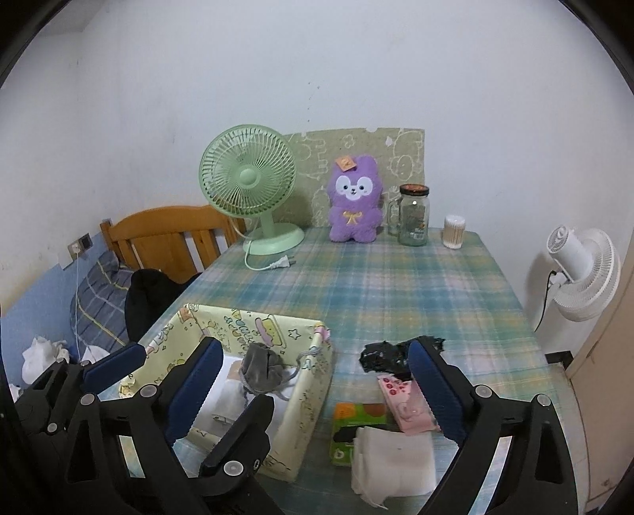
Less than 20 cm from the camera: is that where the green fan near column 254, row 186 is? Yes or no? no
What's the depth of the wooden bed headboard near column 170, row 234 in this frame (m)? 0.855 m
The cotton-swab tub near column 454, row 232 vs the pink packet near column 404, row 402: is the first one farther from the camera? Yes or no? yes
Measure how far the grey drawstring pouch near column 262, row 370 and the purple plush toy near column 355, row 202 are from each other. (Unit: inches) 17.5 in
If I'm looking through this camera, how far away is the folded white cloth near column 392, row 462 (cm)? 15.7 cm
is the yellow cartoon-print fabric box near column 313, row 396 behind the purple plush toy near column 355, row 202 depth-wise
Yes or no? no
